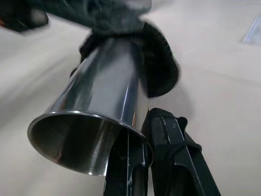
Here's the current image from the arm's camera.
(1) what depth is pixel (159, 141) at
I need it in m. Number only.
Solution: 0.07
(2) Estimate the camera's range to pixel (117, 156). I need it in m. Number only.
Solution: 0.06
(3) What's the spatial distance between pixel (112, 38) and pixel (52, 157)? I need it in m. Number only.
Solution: 0.09
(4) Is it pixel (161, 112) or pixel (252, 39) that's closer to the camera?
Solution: pixel (161, 112)
